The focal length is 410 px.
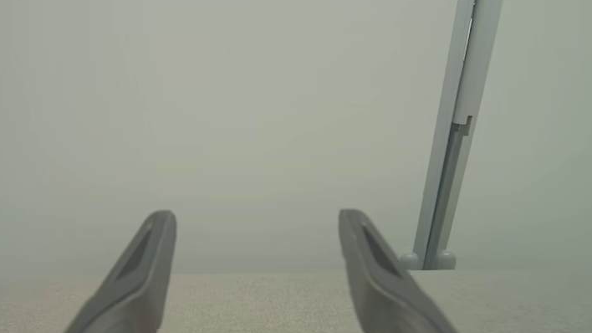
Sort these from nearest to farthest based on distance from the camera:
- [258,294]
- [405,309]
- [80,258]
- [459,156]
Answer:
[405,309], [258,294], [80,258], [459,156]

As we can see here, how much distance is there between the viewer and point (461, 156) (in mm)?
761

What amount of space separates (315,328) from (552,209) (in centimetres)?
67.0

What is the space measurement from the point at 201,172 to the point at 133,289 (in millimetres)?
616

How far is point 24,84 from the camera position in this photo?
58.5 centimetres

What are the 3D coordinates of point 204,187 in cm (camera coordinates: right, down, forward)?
(-15.5, 3.7, 68.5)

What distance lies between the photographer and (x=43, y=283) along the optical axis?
42.7 centimetres

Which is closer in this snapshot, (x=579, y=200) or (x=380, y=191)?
(x=380, y=191)

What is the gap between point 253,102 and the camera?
0.661 m

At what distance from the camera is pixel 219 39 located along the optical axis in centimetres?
62.5

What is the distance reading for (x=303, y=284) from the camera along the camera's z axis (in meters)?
0.439

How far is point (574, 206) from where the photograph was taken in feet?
2.709

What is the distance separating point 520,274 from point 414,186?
0.287 meters

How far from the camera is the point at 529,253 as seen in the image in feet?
2.782

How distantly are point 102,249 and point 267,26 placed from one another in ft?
1.520

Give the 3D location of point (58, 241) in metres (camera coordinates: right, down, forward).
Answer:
(-0.405, 0.128, 0.662)

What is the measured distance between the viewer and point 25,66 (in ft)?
1.898

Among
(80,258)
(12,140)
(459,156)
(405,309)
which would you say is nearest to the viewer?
(405,309)

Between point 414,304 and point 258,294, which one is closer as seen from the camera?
point 414,304

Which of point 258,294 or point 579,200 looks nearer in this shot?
point 258,294

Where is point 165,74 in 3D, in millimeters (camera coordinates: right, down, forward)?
(-200, -140, 623)

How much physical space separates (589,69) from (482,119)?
0.201 meters

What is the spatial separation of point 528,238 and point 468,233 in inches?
5.04
